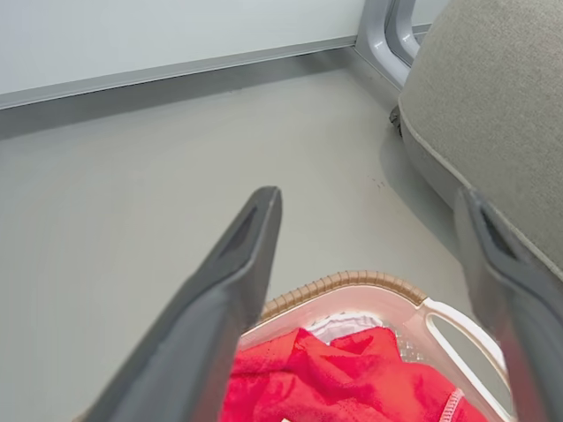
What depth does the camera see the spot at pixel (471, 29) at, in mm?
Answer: 399
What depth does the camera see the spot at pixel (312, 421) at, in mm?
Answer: 295
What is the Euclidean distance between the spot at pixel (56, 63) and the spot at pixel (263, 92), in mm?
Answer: 290
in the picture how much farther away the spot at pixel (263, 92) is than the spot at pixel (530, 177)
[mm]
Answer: 312
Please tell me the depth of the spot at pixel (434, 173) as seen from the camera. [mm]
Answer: 510
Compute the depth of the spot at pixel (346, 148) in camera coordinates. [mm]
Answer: 640
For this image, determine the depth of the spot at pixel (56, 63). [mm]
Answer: 518
